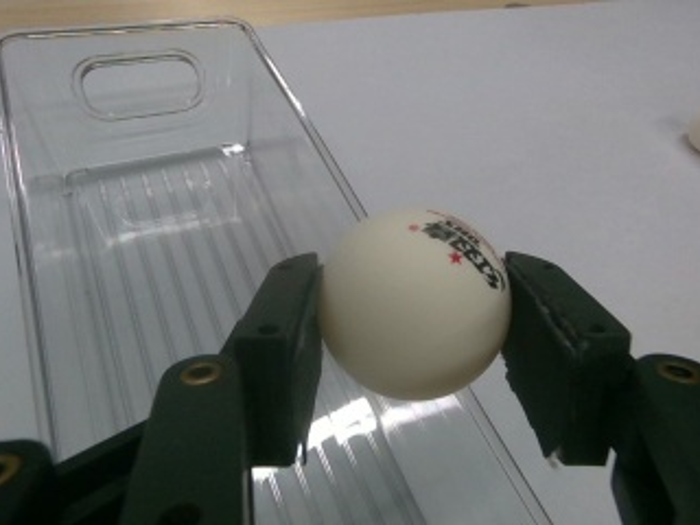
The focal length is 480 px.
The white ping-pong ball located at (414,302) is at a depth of 7 centimeters.
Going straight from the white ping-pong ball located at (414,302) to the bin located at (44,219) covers 22 centimeters.
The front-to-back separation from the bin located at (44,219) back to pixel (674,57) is 21 centimeters.
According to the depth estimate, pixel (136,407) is 19 centimeters from the camera.
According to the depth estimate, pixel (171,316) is 21 centimeters from the camera.
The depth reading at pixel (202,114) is 25 centimeters.
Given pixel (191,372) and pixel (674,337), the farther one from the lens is pixel (674,337).
